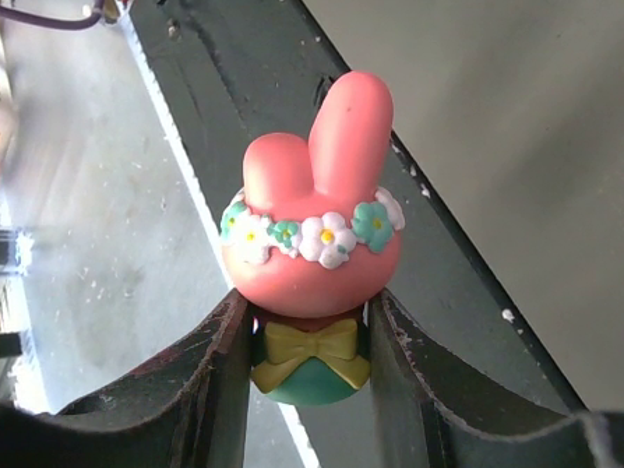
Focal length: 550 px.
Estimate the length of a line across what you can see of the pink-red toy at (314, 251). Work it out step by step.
Physical size ≈ 6.4 cm
Edges: (303, 140), (329, 402)
Size in the image = √((329 − 303)² + (402 − 140)²) = 263 px
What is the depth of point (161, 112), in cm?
35.6
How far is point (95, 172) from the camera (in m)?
0.441
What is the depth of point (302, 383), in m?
0.133
